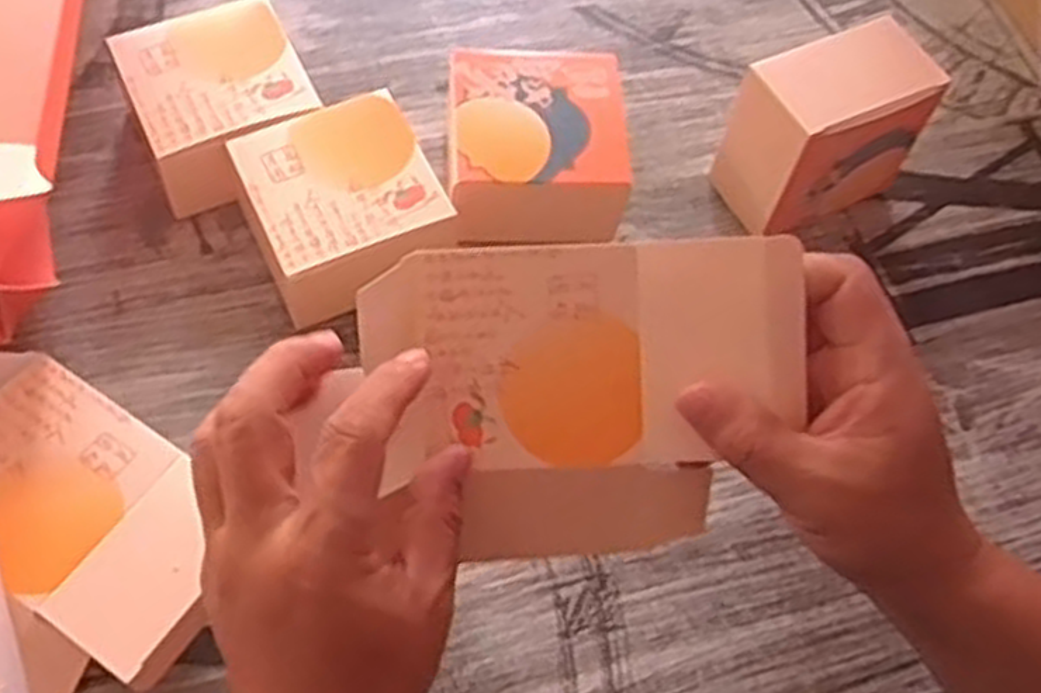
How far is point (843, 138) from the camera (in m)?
0.514
